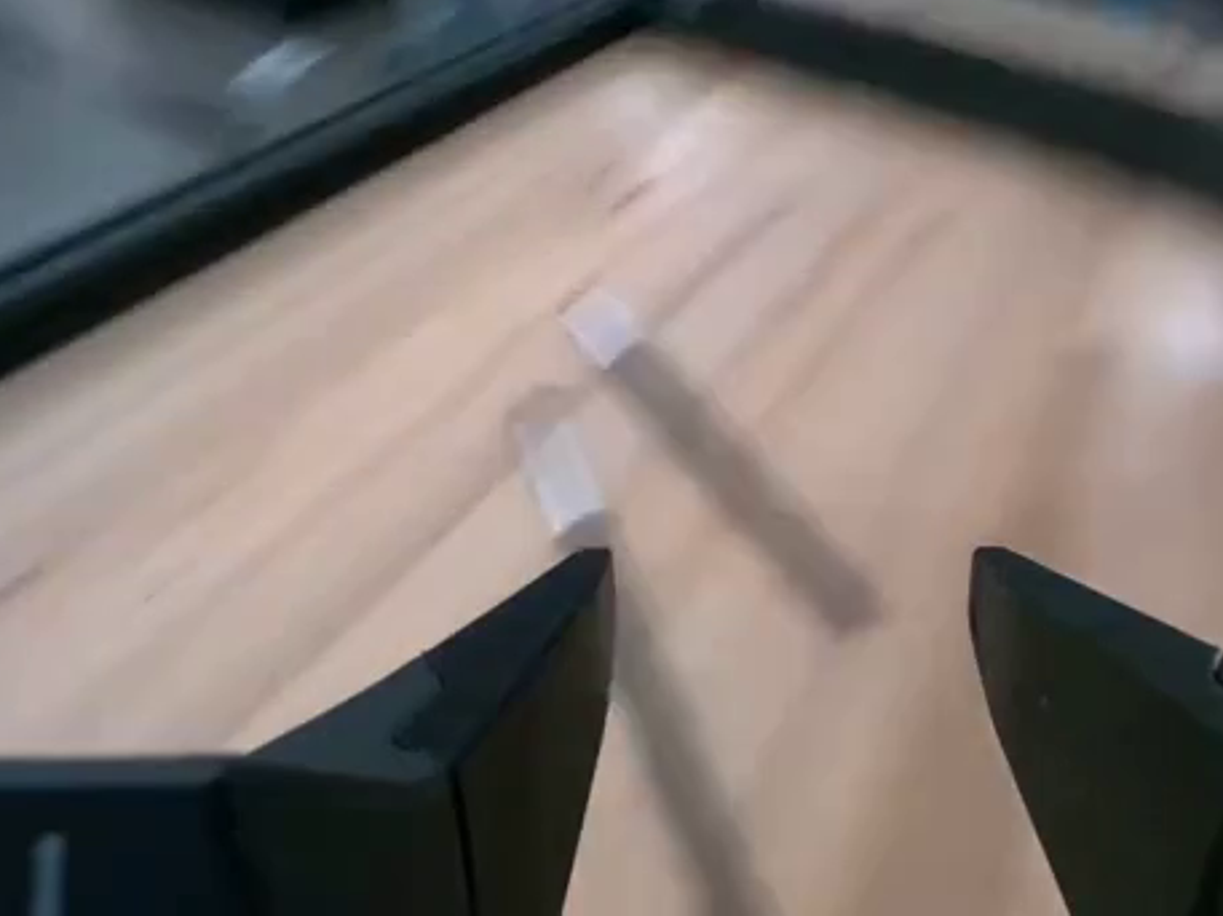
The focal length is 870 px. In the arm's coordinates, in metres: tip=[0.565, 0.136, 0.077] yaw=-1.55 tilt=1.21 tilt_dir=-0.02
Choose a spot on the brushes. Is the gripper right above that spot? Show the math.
Brushes: at (571, 478)
Where the gripper would land: (733, 850)
Gap right in the picture ≈ -0.040 m
Gap up in the picture ≈ 0.088 m
Picture right, in the arm's axes = (cos(yaw), sin(yaw)) = (cos(-1.55), sin(-1.55)) = (0.021, -1.000)
Picture up, in the arm's axes = (-sin(yaw), cos(yaw)) = (1.000, 0.021)
Move = gap right × picture right + gap up × picture up = -0.040 × (0.021, -1.000) + 0.088 × (1.000, 0.021) = (0.087, 0.042) m
Goal = tip + move = (0.565, 0.136) + (0.087, 0.042) = (0.652, 0.178) m
Length of the move = √(0.087² + 0.042²) = 0.097 m
Lined up (within 0.02 m)? 0.097 ≥ 0.02, so no
